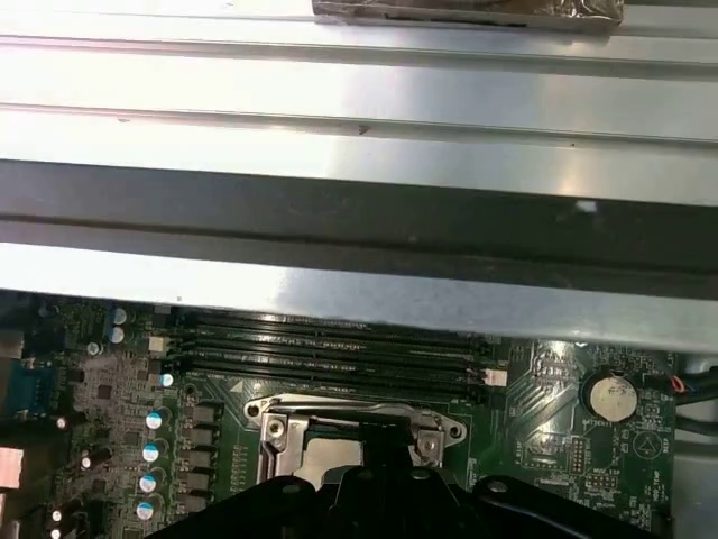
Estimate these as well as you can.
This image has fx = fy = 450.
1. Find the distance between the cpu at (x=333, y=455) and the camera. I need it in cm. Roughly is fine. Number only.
20
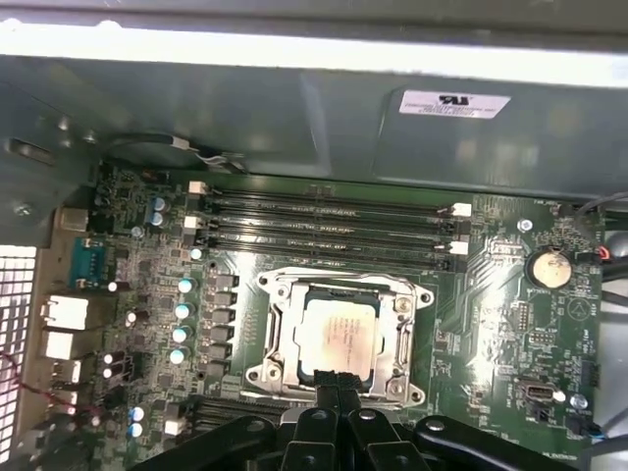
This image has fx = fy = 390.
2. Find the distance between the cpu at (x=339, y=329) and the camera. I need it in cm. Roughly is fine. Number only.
22
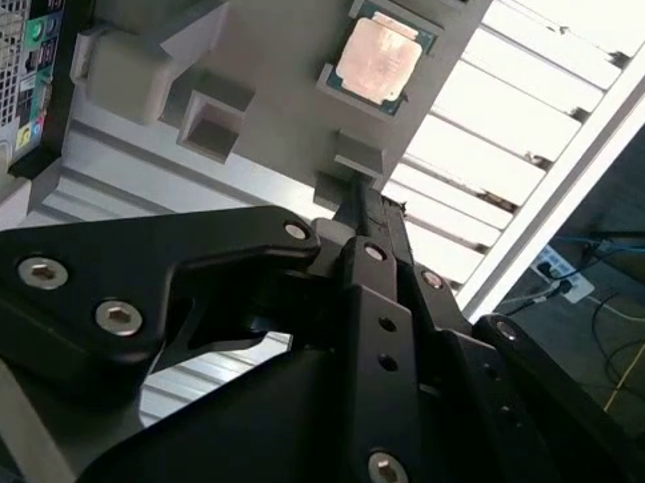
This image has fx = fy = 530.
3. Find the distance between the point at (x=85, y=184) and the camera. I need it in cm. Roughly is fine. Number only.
40
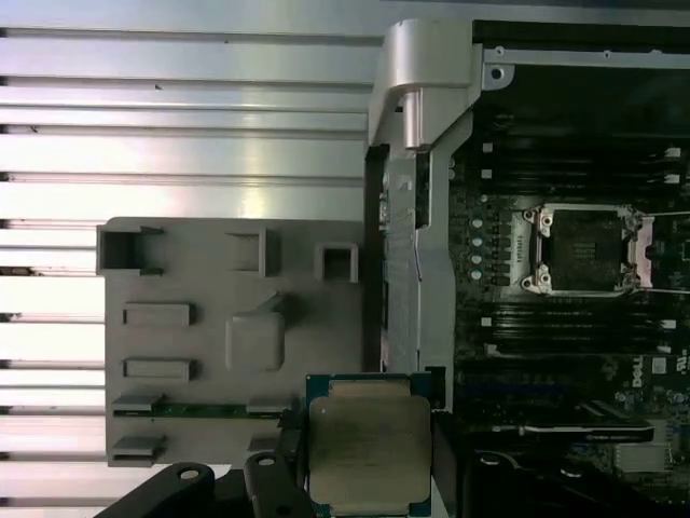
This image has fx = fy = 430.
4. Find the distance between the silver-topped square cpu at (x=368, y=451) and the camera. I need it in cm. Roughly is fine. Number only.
14
